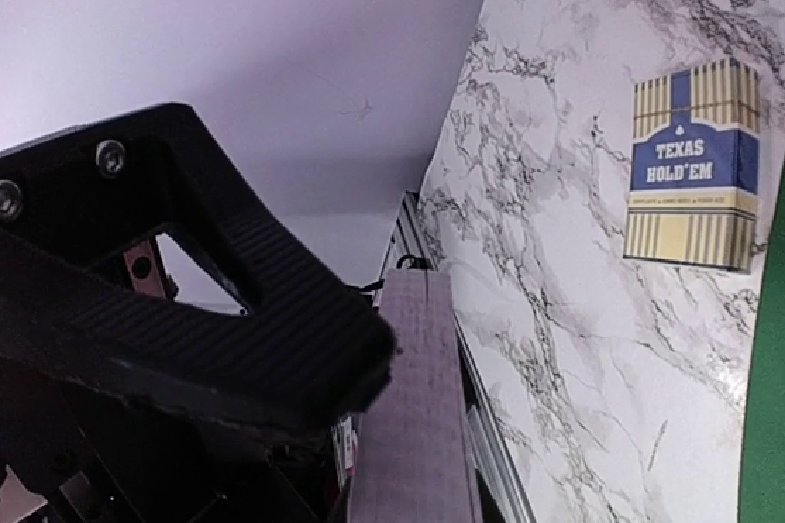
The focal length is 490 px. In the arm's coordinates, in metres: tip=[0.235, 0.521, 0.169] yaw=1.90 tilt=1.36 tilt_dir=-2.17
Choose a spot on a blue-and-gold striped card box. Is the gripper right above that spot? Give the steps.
Blue-and-gold striped card box: pixel (695, 144)
Spot straight below the gripper: (778, 434)
Gap right in the image ≈ 0.006 m (measured parallel to the ground, though from here the point appears left of the landing spot)
Gap up in the image ≈ 0.124 m
Image right, in the arm's axes = (cos(yaw), sin(yaw)) = (cos(1.90), sin(1.90)) = (-0.323, 0.946)
Image up, in the arm's axes = (-sin(yaw), cos(yaw)) = (-0.946, -0.323)
Move = gap right × image right + gap up × image up = 0.006 × (-0.323, 0.946) + 0.124 × (-0.946, -0.323) = (-0.119, -0.034) m
Goal = tip + move = (0.235, 0.521) + (-0.119, -0.034) = (0.116, 0.487) m
Length of the move = √((-0.119)² + (-0.034)²) = 0.124 m
Lined up (within 0.02 m)? 0.124 ≥ 0.02, so no
